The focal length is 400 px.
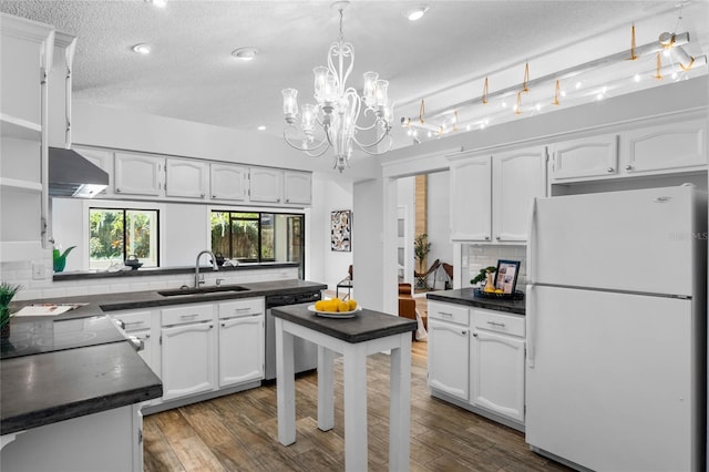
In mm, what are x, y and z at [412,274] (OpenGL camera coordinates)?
(1356, -891, -9414)

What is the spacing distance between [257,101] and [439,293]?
3064 millimetres

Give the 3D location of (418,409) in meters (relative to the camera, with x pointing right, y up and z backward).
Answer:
(0.53, -1.44, -3.35)

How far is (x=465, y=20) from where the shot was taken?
9.65 ft

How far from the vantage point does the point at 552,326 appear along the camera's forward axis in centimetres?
256

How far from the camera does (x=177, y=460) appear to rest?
8.50ft

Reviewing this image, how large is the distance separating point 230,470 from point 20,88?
7.72ft

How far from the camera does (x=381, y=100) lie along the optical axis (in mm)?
2574

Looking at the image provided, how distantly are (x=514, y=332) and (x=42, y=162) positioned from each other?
3.02m

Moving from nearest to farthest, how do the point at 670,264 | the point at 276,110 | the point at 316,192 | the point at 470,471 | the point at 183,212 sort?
the point at 670,264 → the point at 470,471 → the point at 276,110 → the point at 183,212 → the point at 316,192

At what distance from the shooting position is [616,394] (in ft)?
7.45

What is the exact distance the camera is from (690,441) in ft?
6.64

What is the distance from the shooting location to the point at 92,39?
3.10 m

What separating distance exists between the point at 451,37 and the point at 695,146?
1.83 m

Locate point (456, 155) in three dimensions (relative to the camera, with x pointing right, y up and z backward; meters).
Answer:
(0.95, 0.74, -3.74)

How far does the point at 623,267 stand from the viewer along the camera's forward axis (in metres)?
2.26

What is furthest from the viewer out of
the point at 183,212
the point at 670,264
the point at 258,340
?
the point at 183,212

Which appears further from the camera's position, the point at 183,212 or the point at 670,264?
the point at 183,212

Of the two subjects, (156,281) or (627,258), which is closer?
(627,258)

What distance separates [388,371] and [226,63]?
3.39 metres

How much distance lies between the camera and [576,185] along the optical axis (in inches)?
130

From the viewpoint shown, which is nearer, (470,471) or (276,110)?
(470,471)

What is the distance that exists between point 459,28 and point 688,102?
1.67 m
